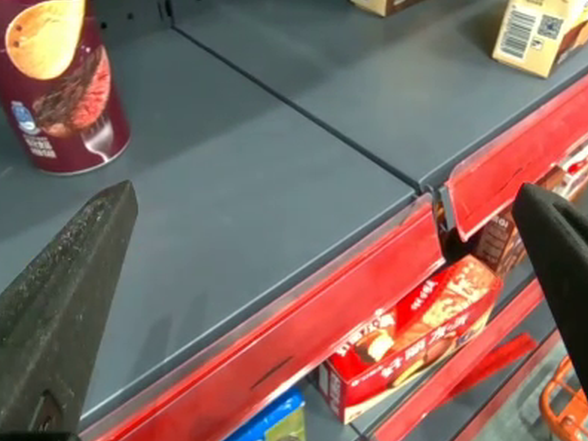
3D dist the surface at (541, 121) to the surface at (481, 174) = 0.065 m
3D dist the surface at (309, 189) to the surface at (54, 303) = 0.197 m
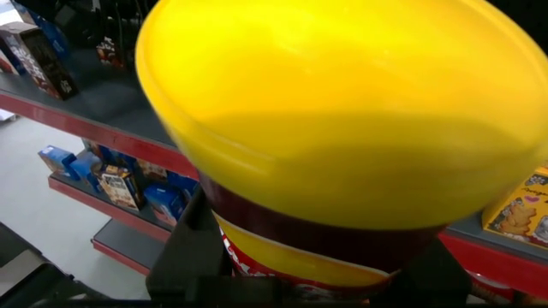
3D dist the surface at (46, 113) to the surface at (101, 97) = 0.145 m
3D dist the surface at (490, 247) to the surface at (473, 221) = 0.033 m
